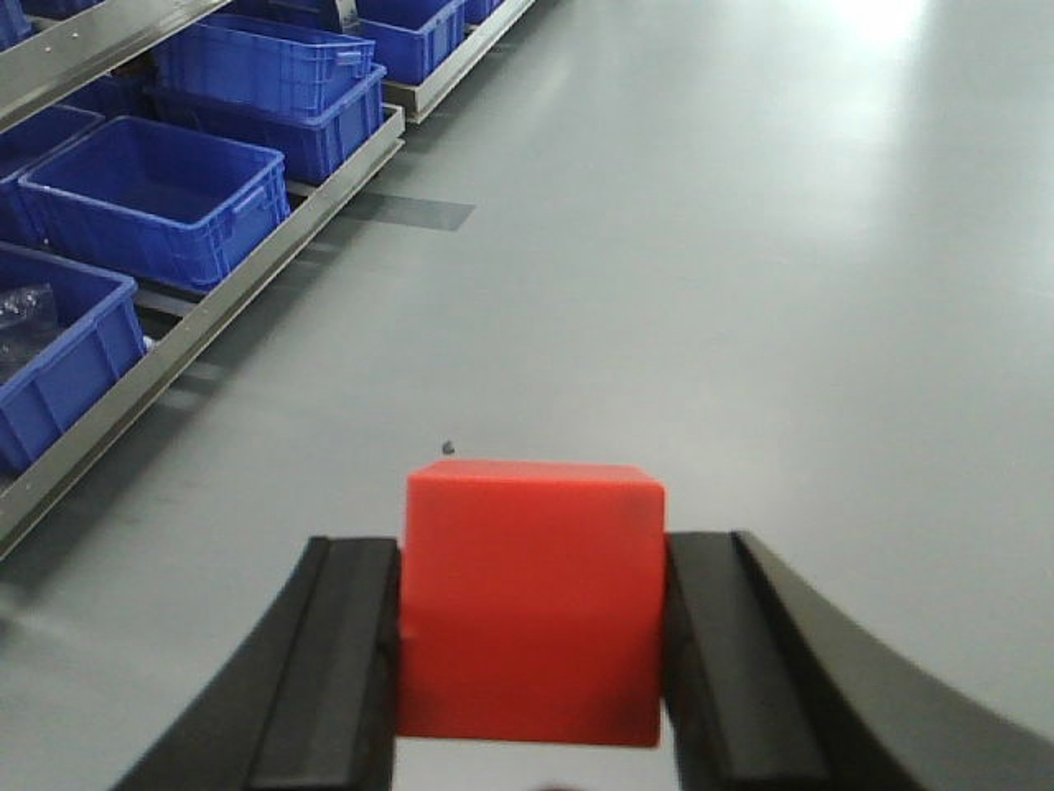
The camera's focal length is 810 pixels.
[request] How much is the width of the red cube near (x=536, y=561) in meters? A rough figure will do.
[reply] 0.04 m
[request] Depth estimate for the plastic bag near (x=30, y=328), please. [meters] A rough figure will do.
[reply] 1.35 m
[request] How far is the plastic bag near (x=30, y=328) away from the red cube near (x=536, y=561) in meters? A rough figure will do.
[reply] 1.49 m
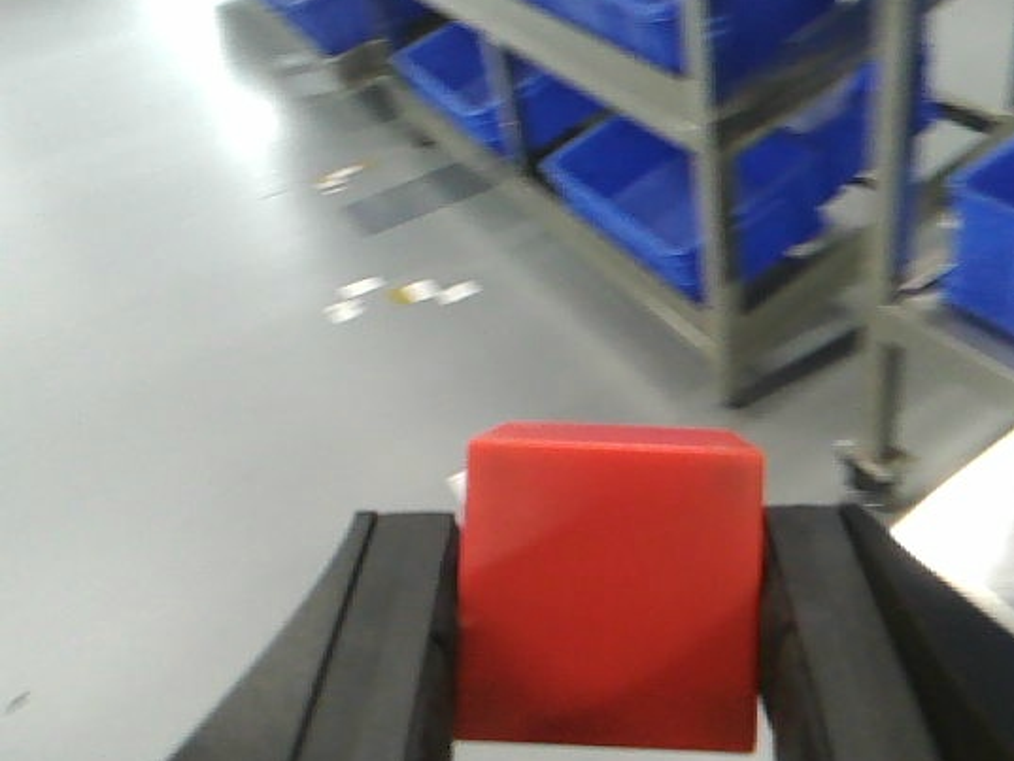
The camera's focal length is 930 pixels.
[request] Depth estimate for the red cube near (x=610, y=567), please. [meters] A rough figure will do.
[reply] 0.10 m
